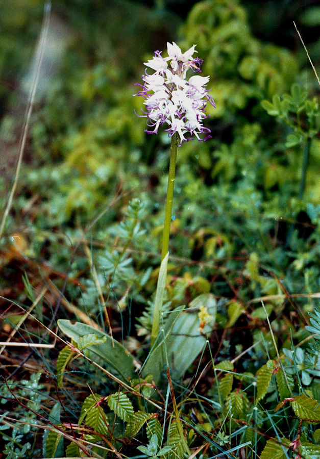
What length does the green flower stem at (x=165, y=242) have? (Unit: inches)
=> 5.6 inches.
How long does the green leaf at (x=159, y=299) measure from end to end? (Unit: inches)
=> 2.5 inches.
